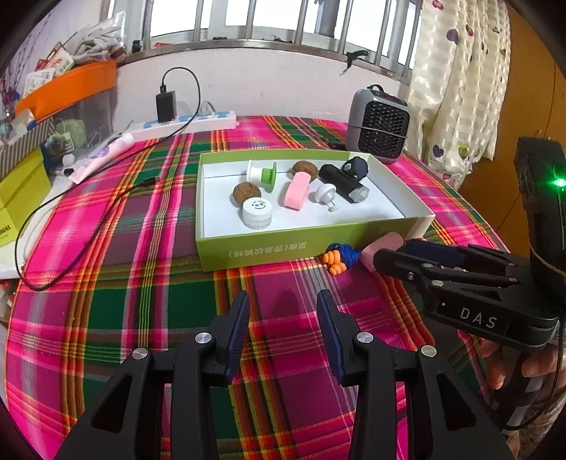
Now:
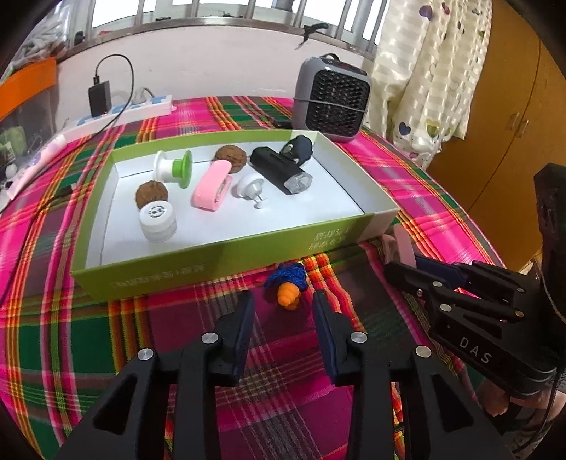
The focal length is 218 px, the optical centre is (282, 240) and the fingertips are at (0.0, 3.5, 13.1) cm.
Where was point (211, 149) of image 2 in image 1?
[287, 163]
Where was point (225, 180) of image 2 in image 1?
[307, 188]
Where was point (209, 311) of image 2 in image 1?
[302, 278]
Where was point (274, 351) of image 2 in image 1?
[351, 309]
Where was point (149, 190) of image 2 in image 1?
[249, 188]
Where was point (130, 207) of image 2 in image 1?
[223, 201]
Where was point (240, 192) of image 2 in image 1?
[318, 198]
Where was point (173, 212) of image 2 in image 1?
[271, 206]
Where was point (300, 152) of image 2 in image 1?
[357, 170]
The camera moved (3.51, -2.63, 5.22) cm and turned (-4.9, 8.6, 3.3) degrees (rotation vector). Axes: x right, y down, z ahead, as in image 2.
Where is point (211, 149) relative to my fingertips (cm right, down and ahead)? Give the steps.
Same point in image 1: (287, 163)
Lens distortion: too large to triangulate
Depth ≈ 20.4 cm
Right of the camera ≈ -7.5 cm
Down from the camera ≈ -9.4 cm
From the fingertips = (right, down, depth) - fingertips = (-7.5, -9.4, 20.4) - (0.0, 3.5, 13.1) = (-7.5, -12.9, 7.3) cm
If I closed now, would that point be between the fingertips? no
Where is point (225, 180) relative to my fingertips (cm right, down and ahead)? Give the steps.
Same point in image 1: (307, 188)
Lens distortion: small
Without the rotation = (307, 188) rotated by (4.9, -8.6, -3.3) degrees = (271, 168)
Parallax in x = 271 - 225 = 46 px
Pixels from centre = 271 - 282 = -11 px
Depth = (focal length * move right - pixels from centre * move ahead) / parallax = (218 * 3.51 - (-11) * 5.22) / 46 = (765.18 - (-57.42)) / 46 = 822.6 / 46 = 17.9 cm
Right of the camera ≈ -4.9 cm
Down from the camera ≈ -5.2 cm
From the fingertips = (right, down, depth) - fingertips = (-4.9, -5.2, 17.9) - (0.0, 3.5, 13.1) = (-4.9, -8.7, 4.8) cm
If I closed now, would that point be between the fingertips? no
